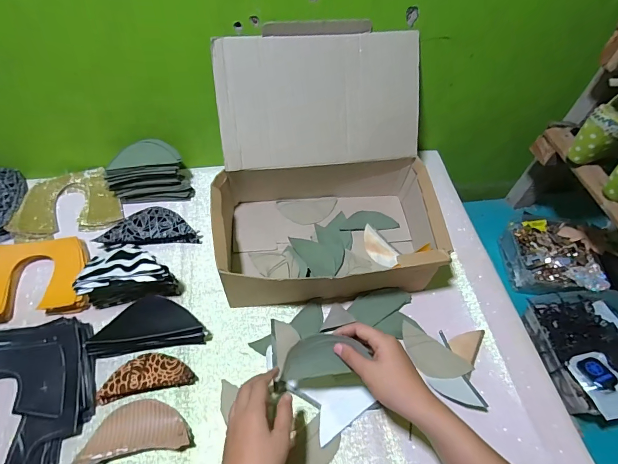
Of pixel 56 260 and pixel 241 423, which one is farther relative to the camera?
pixel 56 260

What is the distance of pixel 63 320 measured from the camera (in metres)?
0.490

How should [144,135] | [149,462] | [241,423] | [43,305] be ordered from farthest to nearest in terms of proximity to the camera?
[144,135] > [43,305] > [149,462] > [241,423]

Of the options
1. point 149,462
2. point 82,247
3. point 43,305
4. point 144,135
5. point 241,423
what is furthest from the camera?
point 144,135

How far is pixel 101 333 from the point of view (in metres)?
0.476

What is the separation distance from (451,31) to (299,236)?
1.353 ft

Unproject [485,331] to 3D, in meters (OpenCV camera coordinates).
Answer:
(0.262, 0.147, 0.532)

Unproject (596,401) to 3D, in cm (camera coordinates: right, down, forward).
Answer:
(43.7, 25.8, 54.5)

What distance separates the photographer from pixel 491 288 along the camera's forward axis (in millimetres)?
571

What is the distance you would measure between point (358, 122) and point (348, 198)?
14.8 centimetres

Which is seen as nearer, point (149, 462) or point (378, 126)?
point (149, 462)

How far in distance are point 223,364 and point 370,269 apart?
266 mm

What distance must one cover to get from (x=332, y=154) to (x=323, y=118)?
5.7 centimetres

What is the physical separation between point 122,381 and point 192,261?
200 millimetres

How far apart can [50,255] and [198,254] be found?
217mm

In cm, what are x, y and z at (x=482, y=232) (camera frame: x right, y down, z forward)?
(39.9, 0.1, 82.7)

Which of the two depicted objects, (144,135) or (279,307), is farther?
(144,135)

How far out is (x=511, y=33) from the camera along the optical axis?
624mm

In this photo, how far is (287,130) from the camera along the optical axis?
566mm

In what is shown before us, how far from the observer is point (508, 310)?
54.5 centimetres

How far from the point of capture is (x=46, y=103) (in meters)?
0.570

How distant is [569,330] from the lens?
2.035ft

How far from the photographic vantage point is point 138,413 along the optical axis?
44.3 cm
